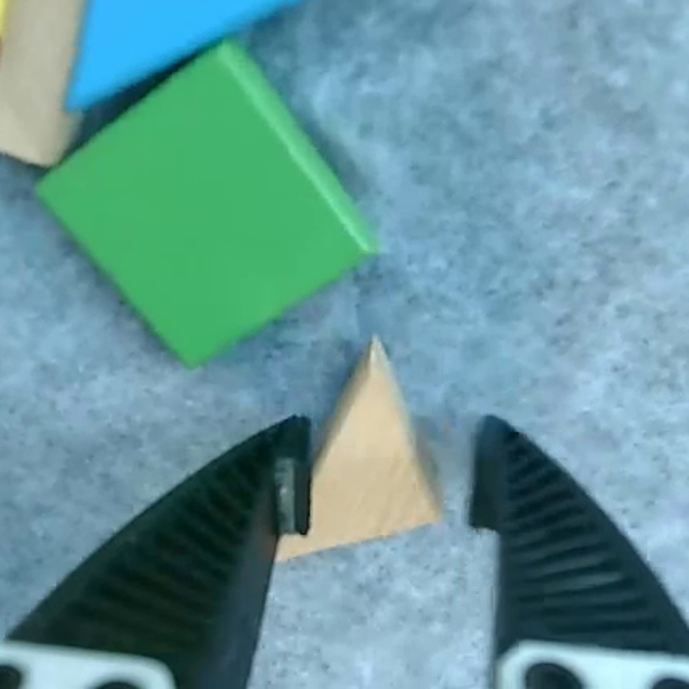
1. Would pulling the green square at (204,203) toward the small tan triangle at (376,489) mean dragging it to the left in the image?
No
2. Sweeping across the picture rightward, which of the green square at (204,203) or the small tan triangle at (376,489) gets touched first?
The green square
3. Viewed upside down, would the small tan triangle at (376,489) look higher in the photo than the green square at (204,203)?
Yes
